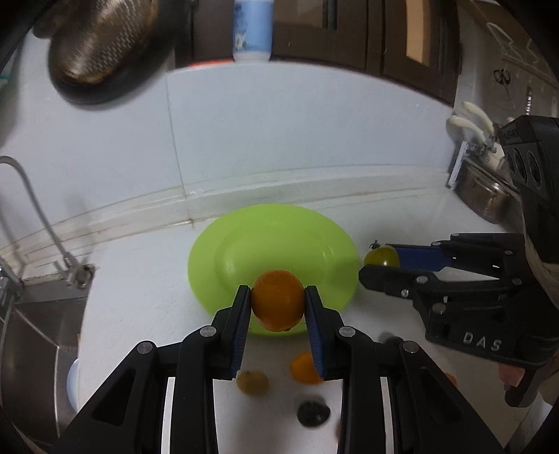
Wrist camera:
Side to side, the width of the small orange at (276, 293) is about 27 mm.
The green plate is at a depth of 299 mm.
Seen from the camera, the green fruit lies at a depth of 136 mm.
